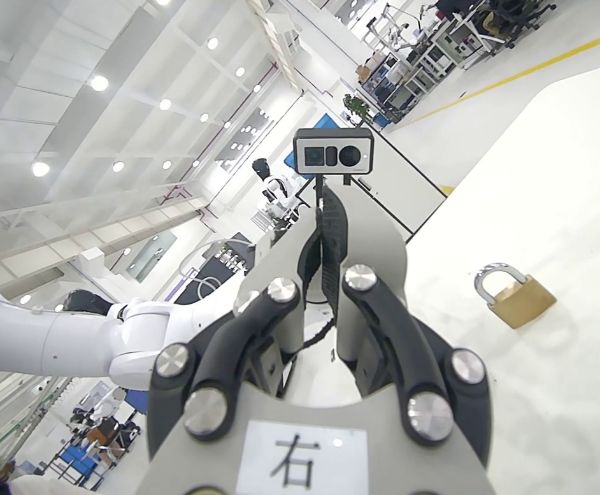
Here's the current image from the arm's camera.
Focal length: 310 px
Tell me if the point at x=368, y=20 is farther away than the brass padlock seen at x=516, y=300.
yes
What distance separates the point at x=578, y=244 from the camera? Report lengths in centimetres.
approximately 26.1 cm
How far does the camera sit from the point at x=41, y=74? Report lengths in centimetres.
approximately 257.1 cm
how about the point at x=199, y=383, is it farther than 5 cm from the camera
yes
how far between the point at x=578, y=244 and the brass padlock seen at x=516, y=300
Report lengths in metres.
approximately 0.079 m
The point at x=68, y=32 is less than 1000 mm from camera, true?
no
